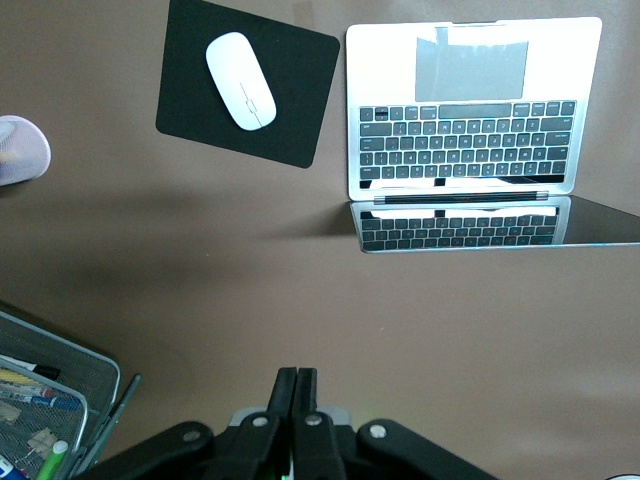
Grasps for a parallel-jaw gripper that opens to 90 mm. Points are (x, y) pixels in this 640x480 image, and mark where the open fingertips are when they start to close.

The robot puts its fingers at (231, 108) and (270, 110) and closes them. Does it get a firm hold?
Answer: No

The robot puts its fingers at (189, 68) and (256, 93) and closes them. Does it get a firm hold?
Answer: No

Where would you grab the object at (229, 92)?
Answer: [[214, 96], [271, 71]]

